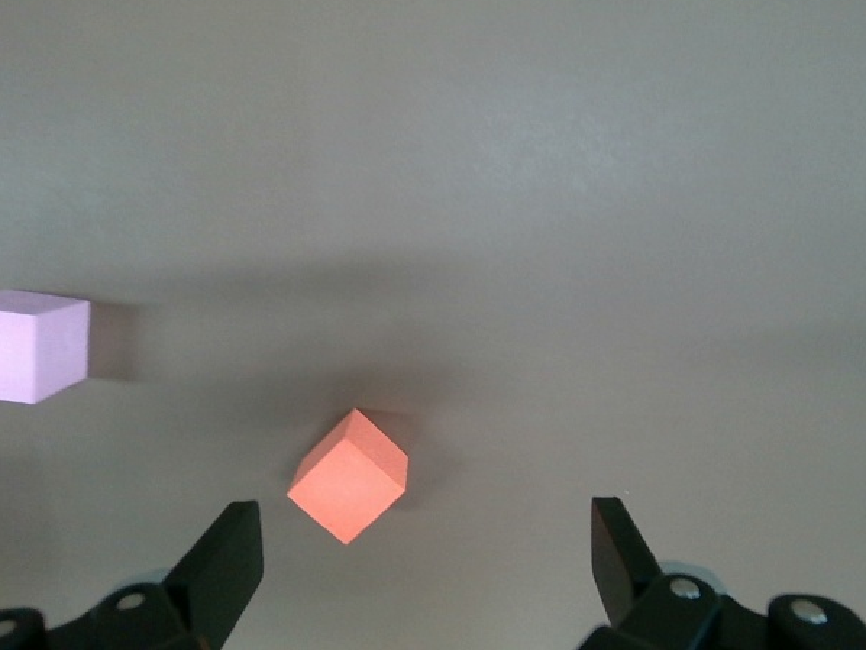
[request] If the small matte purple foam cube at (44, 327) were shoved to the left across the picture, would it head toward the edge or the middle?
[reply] the edge
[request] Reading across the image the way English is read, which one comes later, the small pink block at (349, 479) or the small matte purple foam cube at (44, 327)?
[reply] the small pink block
